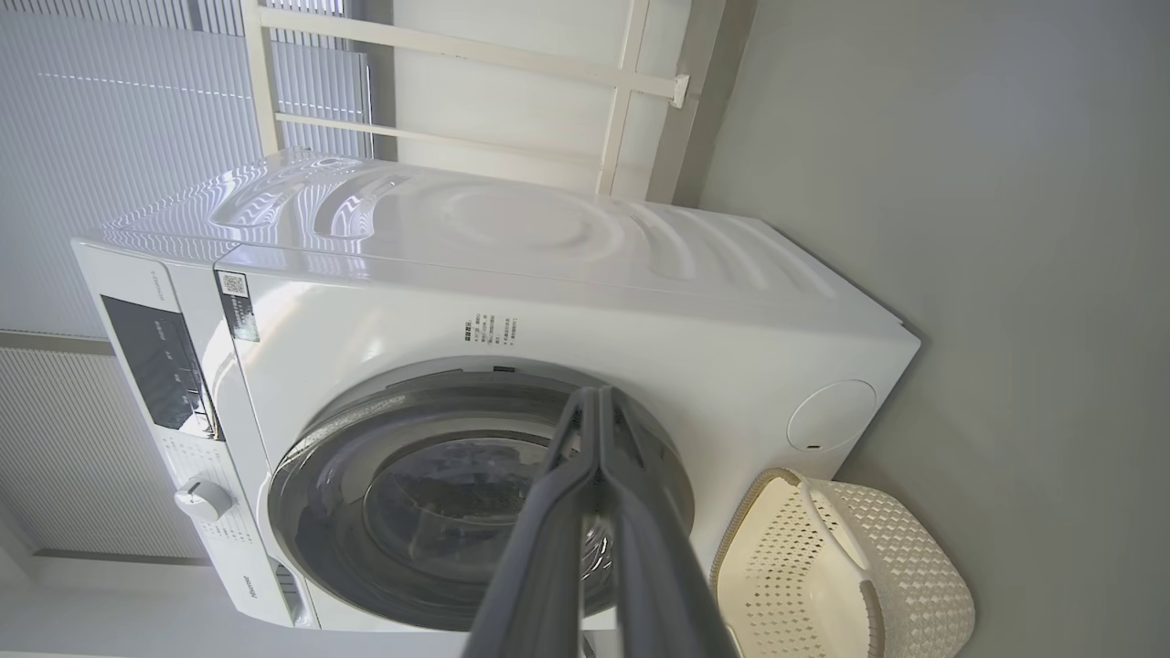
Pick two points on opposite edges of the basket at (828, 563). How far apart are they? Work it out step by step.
Actual size ≈ 26.8 cm
Endpoints: (714, 563), (951, 563)
Size in the image = 951 - 714 = 237 px
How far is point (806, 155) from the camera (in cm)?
70.9
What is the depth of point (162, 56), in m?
0.92
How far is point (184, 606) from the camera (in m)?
1.56
